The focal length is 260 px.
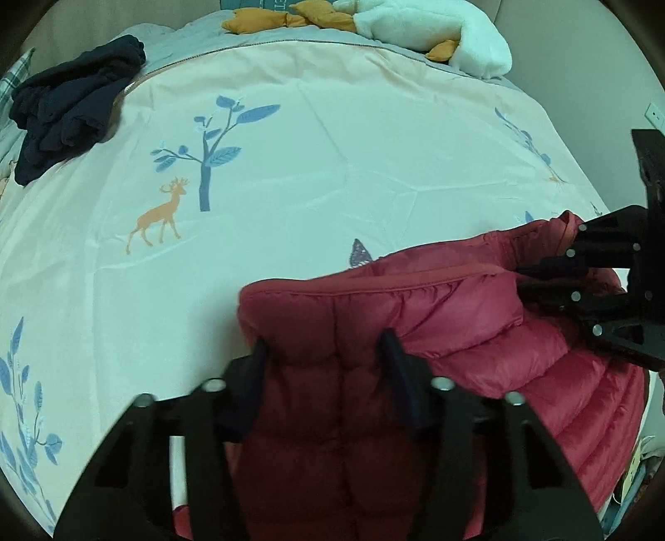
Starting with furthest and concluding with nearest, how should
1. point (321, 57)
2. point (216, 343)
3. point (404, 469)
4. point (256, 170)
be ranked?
point (321, 57), point (256, 170), point (216, 343), point (404, 469)

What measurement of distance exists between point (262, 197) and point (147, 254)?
10.5cm

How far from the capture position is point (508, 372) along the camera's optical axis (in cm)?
10.5

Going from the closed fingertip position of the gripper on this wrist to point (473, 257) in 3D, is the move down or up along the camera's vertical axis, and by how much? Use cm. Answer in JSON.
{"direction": "up", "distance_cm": 4.3}

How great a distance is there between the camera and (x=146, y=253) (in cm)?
16.2

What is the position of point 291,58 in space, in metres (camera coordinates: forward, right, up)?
(0.293, -0.060, 0.330)

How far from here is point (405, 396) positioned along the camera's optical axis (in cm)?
7.5

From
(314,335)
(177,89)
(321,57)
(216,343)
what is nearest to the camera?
(314,335)

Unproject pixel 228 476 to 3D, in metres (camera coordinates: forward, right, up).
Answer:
(0.044, -0.025, -0.051)

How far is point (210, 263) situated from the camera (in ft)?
0.55

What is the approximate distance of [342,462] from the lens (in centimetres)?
7.9

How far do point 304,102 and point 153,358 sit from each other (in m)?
0.34

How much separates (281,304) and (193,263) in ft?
0.33

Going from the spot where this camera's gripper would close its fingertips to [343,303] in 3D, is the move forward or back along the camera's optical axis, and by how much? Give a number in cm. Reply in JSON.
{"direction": "back", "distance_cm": 2.5}

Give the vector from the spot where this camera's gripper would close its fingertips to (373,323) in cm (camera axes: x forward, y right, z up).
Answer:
(-2.4, 1.9, 1.2)

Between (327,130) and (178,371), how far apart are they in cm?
27.2

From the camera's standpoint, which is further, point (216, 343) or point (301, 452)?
point (216, 343)

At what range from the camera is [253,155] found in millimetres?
227

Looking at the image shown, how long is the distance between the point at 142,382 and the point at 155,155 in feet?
0.78

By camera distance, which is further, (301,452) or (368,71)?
(368,71)

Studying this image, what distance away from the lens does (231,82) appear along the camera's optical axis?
0.954 feet

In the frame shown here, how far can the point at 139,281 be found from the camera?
0.15m

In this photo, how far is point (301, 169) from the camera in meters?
0.22

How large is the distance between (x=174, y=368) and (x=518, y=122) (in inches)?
30.40

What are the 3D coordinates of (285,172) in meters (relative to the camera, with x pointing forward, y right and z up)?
(0.218, -0.040, 0.088)

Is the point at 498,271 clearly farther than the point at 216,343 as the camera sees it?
No

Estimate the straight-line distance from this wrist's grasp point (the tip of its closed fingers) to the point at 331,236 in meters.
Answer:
0.08
